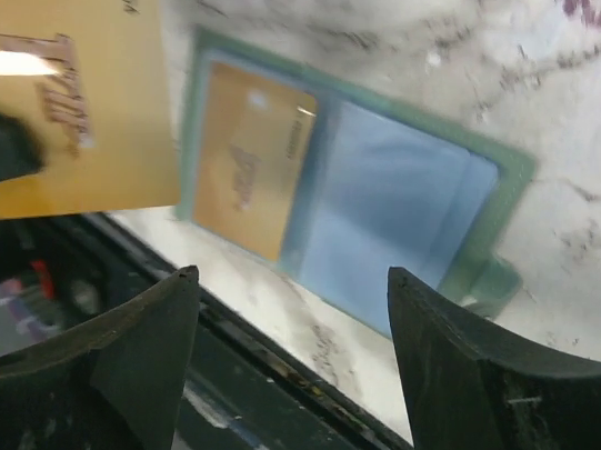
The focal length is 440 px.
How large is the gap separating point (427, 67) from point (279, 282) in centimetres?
13.4

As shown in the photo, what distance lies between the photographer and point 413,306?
0.115 meters

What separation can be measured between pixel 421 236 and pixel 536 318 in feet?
0.186

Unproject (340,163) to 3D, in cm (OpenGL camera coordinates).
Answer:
(1.7, 2.6, -18.6)

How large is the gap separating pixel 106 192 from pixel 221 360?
0.196m

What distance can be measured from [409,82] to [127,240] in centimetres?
22.0

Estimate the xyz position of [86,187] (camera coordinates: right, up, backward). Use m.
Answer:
(-0.061, 0.011, -0.124)

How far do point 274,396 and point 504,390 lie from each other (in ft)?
0.782

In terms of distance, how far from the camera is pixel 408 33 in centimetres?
16.3

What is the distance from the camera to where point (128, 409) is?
0.095 meters

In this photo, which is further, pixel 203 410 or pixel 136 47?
pixel 203 410

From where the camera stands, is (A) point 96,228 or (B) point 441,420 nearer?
(B) point 441,420

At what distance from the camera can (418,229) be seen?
17.9 centimetres

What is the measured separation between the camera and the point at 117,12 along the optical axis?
99 mm

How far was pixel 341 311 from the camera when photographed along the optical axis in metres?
0.223

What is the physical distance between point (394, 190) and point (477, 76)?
0.172ft

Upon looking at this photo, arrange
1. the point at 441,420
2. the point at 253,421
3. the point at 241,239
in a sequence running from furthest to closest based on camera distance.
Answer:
the point at 253,421
the point at 241,239
the point at 441,420

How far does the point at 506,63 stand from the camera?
0.149 m

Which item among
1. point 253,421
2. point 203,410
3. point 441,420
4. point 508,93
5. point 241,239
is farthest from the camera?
point 203,410

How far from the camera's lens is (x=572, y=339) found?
0.556 feet

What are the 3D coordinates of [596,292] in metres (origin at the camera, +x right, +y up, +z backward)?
(0.111, -0.025, -0.159)

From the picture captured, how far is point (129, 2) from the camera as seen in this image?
0.098m
